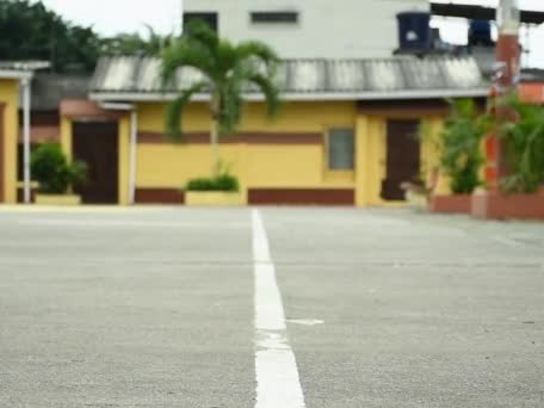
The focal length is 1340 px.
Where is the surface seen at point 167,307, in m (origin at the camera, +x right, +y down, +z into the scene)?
(-0.58, 0.57, 7.41)

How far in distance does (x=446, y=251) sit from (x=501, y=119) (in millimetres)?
10370

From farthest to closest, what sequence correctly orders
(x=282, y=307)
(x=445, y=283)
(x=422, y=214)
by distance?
(x=422, y=214) > (x=445, y=283) > (x=282, y=307)

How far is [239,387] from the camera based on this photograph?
15.0ft

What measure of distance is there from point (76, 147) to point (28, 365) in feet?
113

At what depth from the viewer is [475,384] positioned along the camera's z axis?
15.5 feet

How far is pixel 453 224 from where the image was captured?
2135cm

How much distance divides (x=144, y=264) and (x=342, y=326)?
4638 mm

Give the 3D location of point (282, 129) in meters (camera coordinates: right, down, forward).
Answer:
(0.30, -2.20, 39.41)

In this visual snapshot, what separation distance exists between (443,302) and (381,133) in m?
31.4

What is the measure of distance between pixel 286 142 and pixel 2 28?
1027 inches

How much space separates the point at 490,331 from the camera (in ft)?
21.1

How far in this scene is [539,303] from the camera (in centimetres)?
790

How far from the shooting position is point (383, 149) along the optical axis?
1546 inches

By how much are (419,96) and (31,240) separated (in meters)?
24.0

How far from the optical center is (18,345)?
564 centimetres

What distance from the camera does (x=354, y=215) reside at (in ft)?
87.5

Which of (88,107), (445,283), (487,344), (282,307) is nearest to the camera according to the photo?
(487,344)

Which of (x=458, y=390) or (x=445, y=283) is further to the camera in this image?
(x=445, y=283)

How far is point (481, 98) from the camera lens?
38229 mm

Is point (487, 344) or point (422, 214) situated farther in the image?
point (422, 214)

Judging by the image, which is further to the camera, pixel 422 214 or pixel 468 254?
pixel 422 214

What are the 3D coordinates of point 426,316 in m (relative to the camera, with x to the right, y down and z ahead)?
(0.82, 0.60, 7.06)
